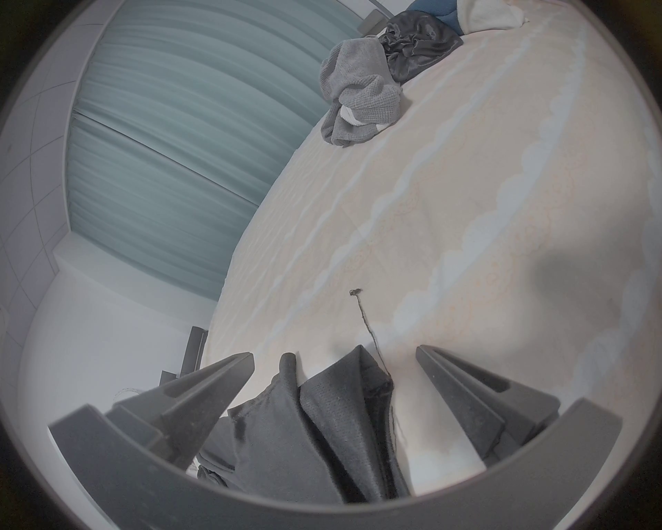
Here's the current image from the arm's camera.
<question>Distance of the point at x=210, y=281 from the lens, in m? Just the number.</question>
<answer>2.078</answer>
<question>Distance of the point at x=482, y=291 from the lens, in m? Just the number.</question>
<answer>0.062</answer>
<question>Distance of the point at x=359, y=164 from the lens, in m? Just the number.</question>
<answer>0.197</answer>
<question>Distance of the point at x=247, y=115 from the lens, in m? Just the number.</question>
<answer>0.955</answer>
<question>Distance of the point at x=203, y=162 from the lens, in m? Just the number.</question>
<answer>1.111</answer>
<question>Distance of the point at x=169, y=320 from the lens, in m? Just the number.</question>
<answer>1.662</answer>
